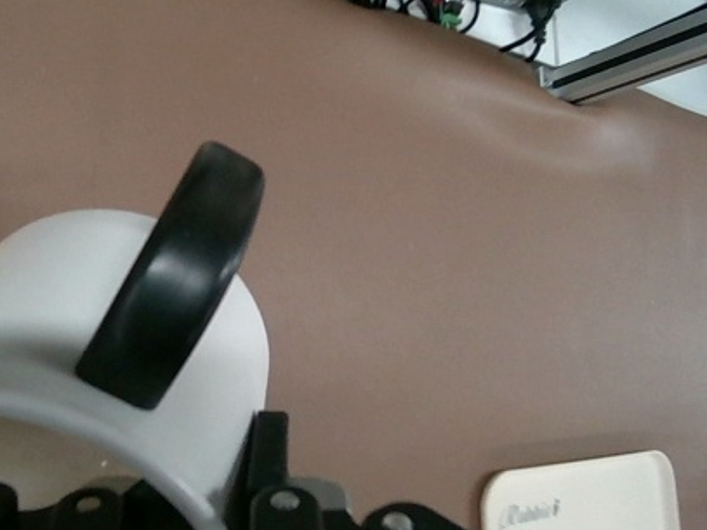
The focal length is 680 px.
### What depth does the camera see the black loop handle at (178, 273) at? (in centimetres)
9.8

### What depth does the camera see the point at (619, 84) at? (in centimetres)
75.3

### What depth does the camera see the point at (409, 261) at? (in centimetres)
64.6

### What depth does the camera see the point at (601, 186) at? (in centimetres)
84.1

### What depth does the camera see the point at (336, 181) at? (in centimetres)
60.6

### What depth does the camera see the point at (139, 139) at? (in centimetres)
50.0

